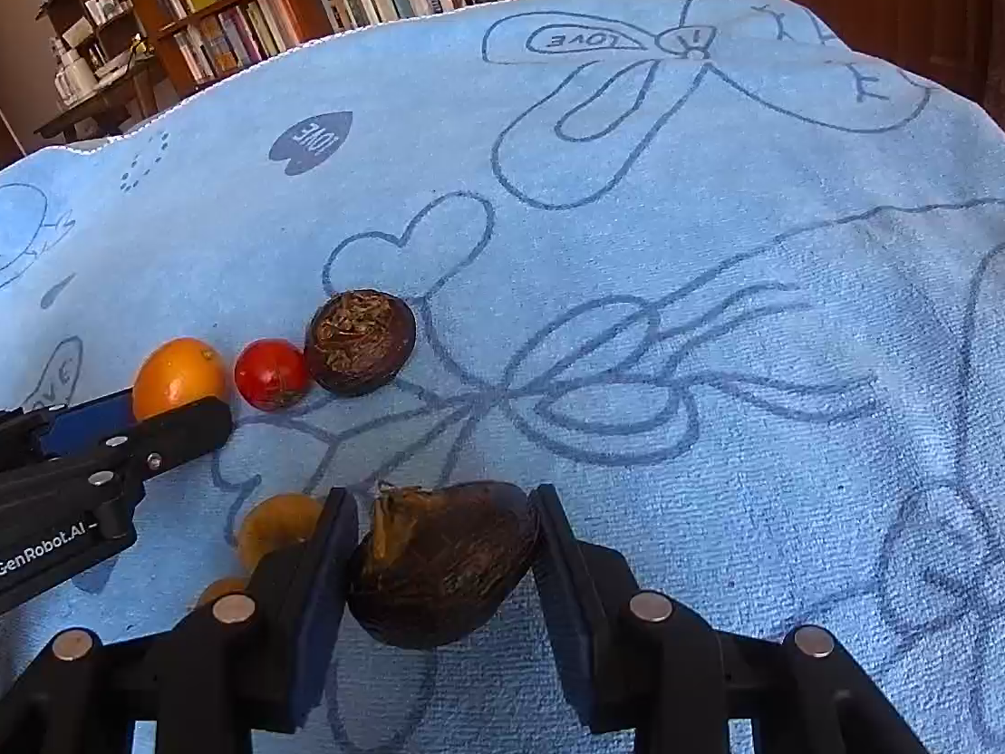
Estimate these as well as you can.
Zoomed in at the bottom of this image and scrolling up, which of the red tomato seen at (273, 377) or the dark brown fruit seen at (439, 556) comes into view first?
The dark brown fruit

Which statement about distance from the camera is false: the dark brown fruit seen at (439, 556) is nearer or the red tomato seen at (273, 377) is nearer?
The red tomato is nearer

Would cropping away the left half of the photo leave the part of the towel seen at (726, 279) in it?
Yes

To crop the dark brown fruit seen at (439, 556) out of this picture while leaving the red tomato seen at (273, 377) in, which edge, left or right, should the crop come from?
Right

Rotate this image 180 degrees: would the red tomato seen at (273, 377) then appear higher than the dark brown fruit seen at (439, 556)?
No

